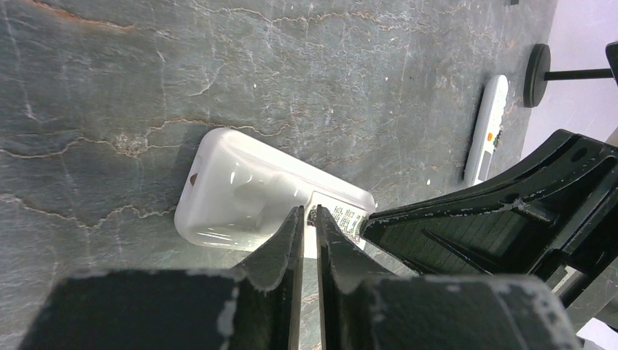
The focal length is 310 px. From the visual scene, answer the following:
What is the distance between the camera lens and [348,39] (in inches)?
7.44

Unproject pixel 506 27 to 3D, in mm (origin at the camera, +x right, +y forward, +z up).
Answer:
(260, 419, 199)

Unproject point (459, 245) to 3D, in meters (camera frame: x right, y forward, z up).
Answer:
(0.079, 0.169, -0.038)

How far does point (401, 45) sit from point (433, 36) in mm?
59

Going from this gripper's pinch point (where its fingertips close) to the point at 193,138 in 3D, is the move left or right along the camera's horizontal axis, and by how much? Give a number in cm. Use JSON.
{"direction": "left", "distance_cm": 4.8}

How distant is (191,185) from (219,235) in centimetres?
2.3

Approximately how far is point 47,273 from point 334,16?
174mm

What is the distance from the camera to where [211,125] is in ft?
0.442

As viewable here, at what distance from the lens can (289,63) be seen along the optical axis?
16.0cm

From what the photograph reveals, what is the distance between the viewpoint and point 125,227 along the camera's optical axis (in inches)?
4.62

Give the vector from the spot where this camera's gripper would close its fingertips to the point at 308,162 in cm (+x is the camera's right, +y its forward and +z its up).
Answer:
(-0.1, 3.5, 2.7)

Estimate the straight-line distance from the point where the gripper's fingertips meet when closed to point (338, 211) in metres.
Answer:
0.031

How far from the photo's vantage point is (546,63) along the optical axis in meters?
0.579

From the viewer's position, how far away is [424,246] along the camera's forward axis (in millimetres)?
175

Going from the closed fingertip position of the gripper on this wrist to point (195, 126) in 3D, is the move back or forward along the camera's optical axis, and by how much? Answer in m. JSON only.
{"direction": "back", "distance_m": 0.019}

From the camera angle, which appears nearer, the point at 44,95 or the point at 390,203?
the point at 44,95

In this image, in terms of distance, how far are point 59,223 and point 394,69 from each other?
0.709ft

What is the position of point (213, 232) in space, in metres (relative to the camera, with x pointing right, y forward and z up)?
(-0.040, 0.127, -0.023)

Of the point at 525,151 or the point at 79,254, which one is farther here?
the point at 525,151

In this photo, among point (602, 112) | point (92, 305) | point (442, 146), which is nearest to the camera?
point (92, 305)

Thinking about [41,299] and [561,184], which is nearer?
[41,299]

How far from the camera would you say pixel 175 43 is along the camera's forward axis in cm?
11.8

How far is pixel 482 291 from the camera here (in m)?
0.033

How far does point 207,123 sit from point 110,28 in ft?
0.151

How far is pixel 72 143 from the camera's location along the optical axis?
0.330ft

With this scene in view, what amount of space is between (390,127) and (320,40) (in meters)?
0.099

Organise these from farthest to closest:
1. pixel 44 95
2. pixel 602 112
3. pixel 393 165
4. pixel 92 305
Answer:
pixel 602 112
pixel 393 165
pixel 44 95
pixel 92 305
